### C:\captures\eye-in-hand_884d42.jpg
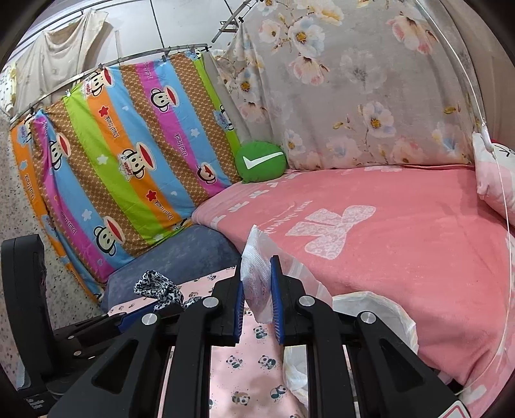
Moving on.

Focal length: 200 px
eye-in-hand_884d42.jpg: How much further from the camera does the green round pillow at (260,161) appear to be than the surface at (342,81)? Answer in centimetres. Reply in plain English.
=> The depth gap between the surface at (342,81) and the farther green round pillow at (260,161) is 60.9 cm.
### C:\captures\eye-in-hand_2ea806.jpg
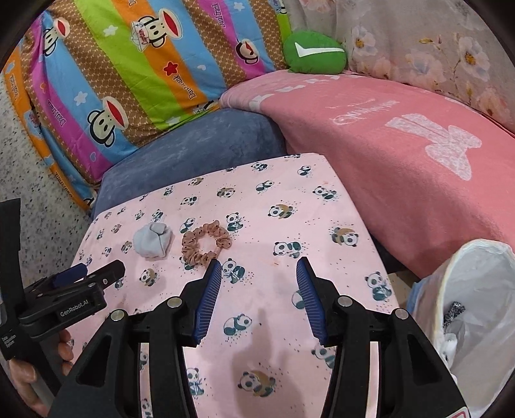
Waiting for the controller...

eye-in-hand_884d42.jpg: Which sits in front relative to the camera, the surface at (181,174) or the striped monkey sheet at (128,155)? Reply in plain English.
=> Measured from the camera, the closer of the surface at (181,174) and the striped monkey sheet at (128,155) is the striped monkey sheet at (128,155).
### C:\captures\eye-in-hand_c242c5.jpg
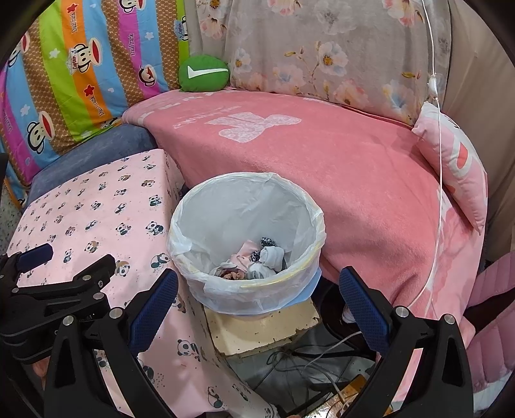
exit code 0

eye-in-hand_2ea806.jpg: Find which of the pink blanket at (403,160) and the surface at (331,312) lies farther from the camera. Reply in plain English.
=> From the camera's viewpoint, the farther of the pink blanket at (403,160) and the surface at (331,312) is the pink blanket at (403,160).
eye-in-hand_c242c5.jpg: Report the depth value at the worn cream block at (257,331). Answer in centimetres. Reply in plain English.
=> The range from the camera to the worn cream block at (257,331) is 40.0 cm.
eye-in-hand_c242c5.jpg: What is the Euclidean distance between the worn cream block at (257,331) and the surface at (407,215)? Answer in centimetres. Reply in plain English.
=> The worn cream block at (257,331) and the surface at (407,215) sit about 39.0 cm from each other.
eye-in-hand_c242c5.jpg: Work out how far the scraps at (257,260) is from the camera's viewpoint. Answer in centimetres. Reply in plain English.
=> The distance between the lens and the scraps at (257,260) is 46.1 cm.
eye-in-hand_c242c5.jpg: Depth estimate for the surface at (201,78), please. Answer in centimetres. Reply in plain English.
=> The distance from the camera to the surface at (201,78) is 101.1 cm.
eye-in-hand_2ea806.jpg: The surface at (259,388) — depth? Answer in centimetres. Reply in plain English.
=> The distance from the camera to the surface at (259,388) is 13.8 cm.
